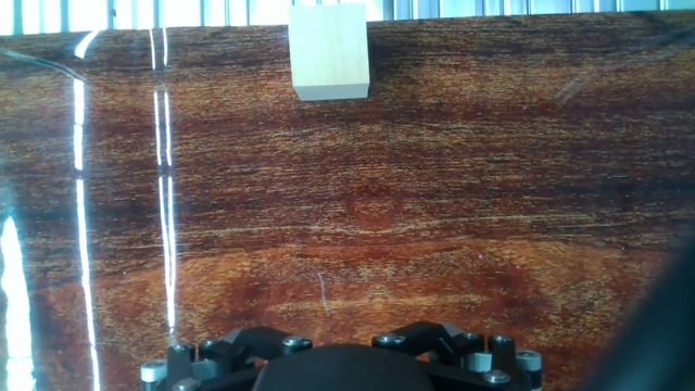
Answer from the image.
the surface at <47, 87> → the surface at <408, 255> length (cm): 33.7
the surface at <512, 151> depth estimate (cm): 42.3
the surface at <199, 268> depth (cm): 41.7
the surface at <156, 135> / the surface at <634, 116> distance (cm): 41.0
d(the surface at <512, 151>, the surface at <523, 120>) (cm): 2.9
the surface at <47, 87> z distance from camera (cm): 41.5
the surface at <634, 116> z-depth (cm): 42.5
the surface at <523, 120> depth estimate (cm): 42.4
